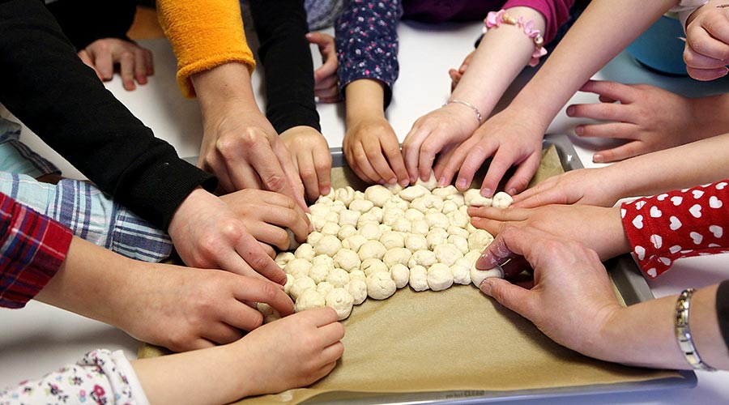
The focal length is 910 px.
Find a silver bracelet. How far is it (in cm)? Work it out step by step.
Location: (687, 332)
Opposite edges: (679, 295), (696, 369)
Span in the image = sqrt((696 - 679)**2 + (369 - 295)**2) = 76 px
Actual span ~ 5.2 cm
Distance = focal length * actual span / span in the image = 910 * 5.2 / 76 = 62.3 cm
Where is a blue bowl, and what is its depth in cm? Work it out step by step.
Location: (661, 47)
Opposite edges: (658, 19), (665, 74)
Span in the image = sqrt((665 - 658)**2 + (74 - 19)**2) = 55 px
Actual span ~ 5.6 cm
Distance = focal length * actual span / span in the image = 910 * 5.6 / 55 = 92.7 cm
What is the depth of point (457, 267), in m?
0.721
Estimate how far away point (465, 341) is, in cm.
68.5
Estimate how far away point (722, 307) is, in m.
0.604
